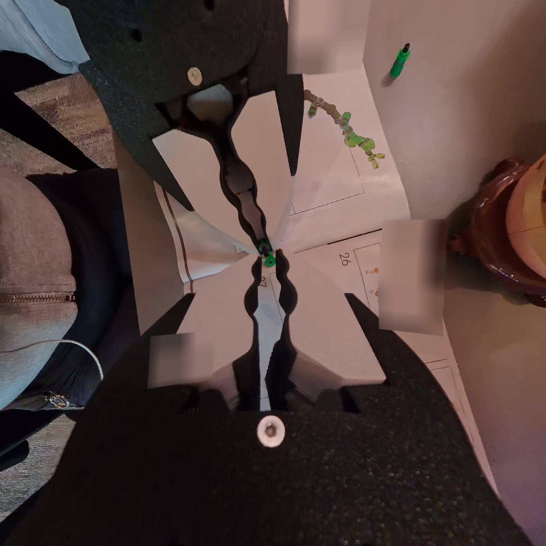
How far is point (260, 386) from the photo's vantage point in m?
0.171

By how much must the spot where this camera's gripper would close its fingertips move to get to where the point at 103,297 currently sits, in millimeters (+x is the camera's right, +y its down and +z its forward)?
(-220, 43, 156)

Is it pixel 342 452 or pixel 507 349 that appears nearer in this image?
pixel 342 452

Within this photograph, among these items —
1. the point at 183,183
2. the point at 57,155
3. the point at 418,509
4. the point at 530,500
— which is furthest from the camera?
the point at 57,155

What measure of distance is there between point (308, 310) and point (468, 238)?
12.8cm

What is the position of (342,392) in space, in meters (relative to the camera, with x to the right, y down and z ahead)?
(0.019, 0.032, 0.062)

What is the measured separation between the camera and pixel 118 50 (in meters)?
0.090

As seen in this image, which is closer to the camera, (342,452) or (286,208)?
(342,452)

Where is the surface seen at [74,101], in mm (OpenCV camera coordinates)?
(-875, -758, 1010)

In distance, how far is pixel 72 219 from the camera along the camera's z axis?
0.287 m

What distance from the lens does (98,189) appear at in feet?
1.123

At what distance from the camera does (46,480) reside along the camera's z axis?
39.77 inches

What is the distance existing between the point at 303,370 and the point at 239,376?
0.064 feet

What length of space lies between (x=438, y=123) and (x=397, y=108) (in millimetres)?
30

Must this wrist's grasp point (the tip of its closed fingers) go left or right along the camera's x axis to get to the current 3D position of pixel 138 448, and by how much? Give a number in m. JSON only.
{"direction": "left", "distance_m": 0.026}

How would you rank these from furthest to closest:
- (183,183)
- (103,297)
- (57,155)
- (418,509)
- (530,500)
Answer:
(57,155) > (103,297) > (530,500) > (183,183) > (418,509)

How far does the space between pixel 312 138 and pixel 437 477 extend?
0.191 metres

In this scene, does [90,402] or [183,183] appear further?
[183,183]

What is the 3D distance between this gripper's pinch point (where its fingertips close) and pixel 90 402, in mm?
106

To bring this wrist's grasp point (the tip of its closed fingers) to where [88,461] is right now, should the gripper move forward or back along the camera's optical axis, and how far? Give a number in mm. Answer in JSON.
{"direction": "back", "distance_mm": 95}

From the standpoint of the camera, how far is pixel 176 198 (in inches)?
5.15

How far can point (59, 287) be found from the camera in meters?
0.232

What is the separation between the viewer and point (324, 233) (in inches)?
6.68

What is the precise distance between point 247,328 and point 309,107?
17.7 centimetres

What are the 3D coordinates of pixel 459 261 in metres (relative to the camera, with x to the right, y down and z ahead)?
(0.128, -0.008, 0.157)

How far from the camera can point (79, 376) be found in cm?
32.2

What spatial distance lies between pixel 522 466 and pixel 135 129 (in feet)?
0.988
